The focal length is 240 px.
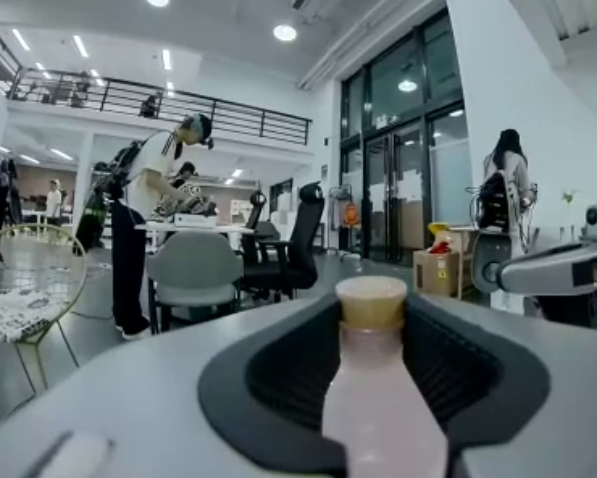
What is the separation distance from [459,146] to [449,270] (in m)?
1.975

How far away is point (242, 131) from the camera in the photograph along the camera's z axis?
226.12 inches

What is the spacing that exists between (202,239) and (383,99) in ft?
15.428

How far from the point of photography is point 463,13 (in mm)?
1929

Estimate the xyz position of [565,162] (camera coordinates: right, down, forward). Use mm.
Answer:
(2539, -609, 1359)

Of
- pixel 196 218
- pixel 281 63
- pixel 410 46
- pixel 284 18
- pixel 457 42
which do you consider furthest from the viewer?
pixel 281 63

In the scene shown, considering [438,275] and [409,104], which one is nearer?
[438,275]

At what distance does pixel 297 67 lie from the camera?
5696 mm

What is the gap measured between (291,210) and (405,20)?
5.348 m

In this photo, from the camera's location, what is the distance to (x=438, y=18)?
8.720 feet

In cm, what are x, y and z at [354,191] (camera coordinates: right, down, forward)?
(121.2, -104.5, 527.7)

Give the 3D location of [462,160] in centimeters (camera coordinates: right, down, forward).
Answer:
(230.1, -105.6, 280.2)

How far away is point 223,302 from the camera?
135.4cm

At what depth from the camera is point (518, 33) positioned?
4.488ft

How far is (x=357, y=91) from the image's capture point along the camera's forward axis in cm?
494.4

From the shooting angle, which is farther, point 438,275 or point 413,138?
point 413,138

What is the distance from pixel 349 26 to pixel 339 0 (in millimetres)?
781

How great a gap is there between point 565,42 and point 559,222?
6.520 feet

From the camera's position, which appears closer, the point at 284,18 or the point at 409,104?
the point at 409,104

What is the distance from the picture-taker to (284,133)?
600.5 centimetres

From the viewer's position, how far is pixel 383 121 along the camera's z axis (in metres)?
4.157

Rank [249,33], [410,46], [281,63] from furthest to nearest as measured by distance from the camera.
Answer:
[281,63] → [249,33] → [410,46]

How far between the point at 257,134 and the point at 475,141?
4942mm
